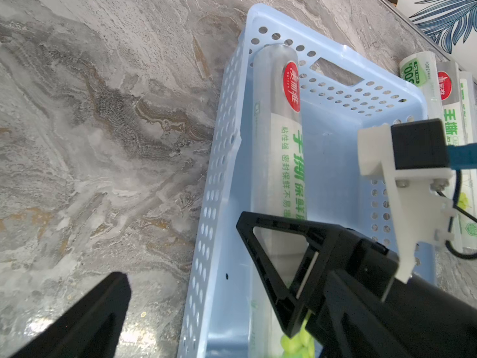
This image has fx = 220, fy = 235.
1. does the gripper need to shift left to line up with the light-blue basket seen at <346, 200>
no
2. How far does the arm still need to advance before the fingertips are even with the light-blue basket seen at <346, 200>, in cm?
18.5 cm
